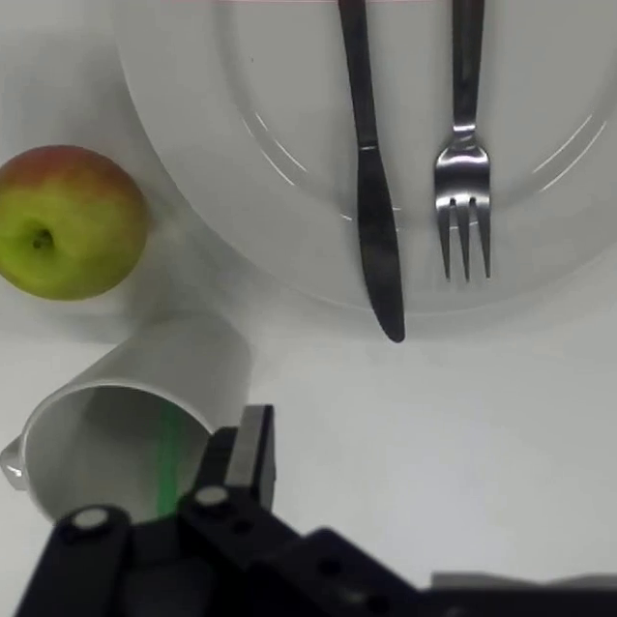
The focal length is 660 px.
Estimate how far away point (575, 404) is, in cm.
35.7
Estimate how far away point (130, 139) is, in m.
0.315
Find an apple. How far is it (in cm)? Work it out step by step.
Position in the image: (62, 206)
Endpoints: (38, 296), (87, 149)
Size in the image = sqrt((87 - 38)**2 + (296 - 149)**2) = 155 px
Actual size ~ 6.5 cm
Depth = focal length * actual size / size in the image = 660 * 6.5 / 155 = 27.7 cm
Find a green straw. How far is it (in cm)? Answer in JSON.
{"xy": [173, 451], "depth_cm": 31.7}
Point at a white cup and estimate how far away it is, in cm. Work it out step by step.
Position in the image: (79, 457)
Endpoints: (39, 508), (243, 339)
Size in the image = sqrt((243 - 39)**2 + (508 - 339)**2) = 265 px
Actual size ~ 12.7 cm
Depth = focal length * actual size / size in the image = 660 * 12.7 / 265 = 31.6 cm
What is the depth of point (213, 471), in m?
0.127
